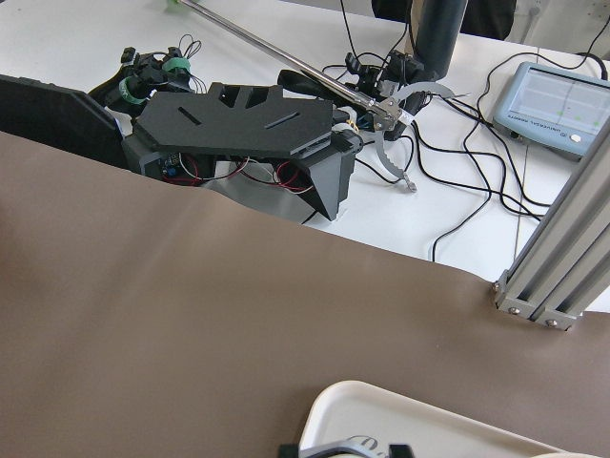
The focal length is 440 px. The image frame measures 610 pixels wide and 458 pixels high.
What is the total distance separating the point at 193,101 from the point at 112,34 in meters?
0.51

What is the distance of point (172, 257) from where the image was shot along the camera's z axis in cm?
45.0

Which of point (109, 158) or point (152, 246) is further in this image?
point (109, 158)

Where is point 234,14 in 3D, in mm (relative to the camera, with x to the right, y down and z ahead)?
(-160, -479, 992)

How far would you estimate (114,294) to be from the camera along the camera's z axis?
42.3 cm

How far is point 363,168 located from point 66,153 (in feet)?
1.34

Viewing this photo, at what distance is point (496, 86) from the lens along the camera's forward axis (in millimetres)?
816

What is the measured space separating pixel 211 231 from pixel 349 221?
0.716 feet

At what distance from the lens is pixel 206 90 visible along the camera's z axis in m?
0.82

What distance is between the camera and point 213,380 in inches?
14.60

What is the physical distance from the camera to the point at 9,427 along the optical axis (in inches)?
13.65

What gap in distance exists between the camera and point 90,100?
0.55 m

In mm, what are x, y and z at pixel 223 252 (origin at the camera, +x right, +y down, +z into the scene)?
(-85, 26, 453)

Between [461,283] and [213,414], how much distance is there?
254 millimetres

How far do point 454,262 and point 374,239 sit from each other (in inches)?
4.22

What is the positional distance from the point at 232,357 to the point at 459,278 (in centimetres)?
22.8

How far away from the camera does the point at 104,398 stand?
0.36 m

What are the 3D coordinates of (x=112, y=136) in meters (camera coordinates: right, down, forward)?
(-0.253, -0.119, 0.578)

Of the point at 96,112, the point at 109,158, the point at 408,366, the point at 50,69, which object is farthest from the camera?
the point at 50,69

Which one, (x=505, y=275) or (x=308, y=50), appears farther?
(x=308, y=50)

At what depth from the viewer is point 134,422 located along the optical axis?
1.149ft

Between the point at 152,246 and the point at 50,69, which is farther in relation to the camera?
the point at 50,69

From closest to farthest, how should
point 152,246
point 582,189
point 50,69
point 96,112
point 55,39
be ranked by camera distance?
point 582,189 → point 152,246 → point 96,112 → point 50,69 → point 55,39
